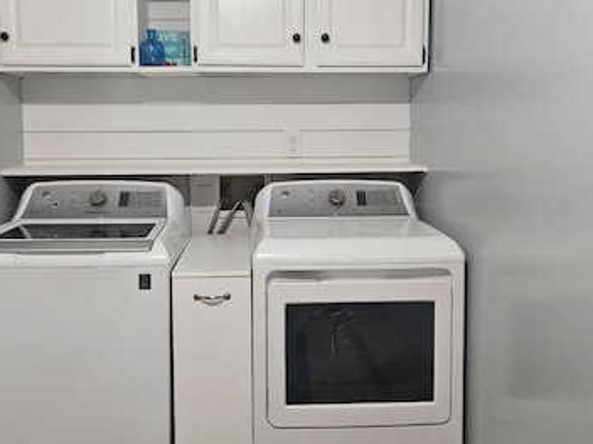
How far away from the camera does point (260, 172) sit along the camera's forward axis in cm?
251

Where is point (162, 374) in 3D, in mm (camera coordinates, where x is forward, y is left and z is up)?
(1936, 408, -461)

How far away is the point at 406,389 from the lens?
6.47 ft

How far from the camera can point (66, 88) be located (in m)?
2.61

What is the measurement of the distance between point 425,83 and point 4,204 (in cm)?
170

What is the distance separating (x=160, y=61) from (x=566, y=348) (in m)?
1.79

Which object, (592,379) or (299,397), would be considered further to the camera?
(299,397)

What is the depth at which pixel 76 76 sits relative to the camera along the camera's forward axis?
2.60 metres

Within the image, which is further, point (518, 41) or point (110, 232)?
point (110, 232)

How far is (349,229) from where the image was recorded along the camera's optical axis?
216 cm

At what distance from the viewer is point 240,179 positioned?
270cm

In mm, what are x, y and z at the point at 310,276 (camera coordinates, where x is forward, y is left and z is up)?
(1913, -43, -164)

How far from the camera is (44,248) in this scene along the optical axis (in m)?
1.90

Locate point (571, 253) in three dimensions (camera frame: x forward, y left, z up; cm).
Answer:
(129, -57, -6)

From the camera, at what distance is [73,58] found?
227 centimetres

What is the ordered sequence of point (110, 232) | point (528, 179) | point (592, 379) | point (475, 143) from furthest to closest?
point (110, 232), point (475, 143), point (528, 179), point (592, 379)

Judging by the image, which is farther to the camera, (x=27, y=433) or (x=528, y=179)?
(x=27, y=433)

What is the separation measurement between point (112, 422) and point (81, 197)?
0.89 m

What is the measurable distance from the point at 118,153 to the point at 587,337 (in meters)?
2.02

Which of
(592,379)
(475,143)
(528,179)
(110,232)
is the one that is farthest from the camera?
(110,232)

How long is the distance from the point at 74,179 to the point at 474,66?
166 centimetres

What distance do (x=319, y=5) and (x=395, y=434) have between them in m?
1.52

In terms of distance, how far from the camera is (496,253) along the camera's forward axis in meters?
1.73
